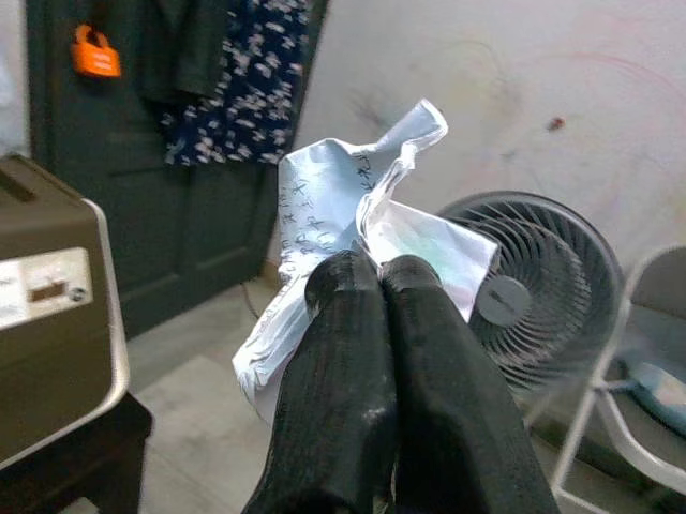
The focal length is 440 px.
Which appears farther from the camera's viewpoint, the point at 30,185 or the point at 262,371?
the point at 30,185

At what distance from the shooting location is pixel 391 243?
0.13 metres

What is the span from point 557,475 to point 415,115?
1031 mm

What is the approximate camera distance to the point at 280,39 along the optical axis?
3.425ft

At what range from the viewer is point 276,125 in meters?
1.14

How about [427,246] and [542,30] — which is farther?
[542,30]

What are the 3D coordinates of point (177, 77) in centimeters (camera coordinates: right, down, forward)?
(-30.8, -32.7, 80.8)

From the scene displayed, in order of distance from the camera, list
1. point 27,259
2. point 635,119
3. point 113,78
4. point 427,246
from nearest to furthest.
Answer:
point 427,246
point 27,259
point 113,78
point 635,119

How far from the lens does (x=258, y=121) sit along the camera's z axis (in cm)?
112.0

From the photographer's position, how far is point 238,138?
1.11 meters

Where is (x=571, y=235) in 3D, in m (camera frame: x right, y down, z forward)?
(0.260, -0.021, 0.493)

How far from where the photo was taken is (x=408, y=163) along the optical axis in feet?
0.38

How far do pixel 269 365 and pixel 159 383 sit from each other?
1050mm

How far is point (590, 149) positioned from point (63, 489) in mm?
1172

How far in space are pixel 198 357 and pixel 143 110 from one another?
61.7cm

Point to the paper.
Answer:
(354, 229)

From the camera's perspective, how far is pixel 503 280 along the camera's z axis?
0.51m

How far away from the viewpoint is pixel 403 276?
8.8 cm
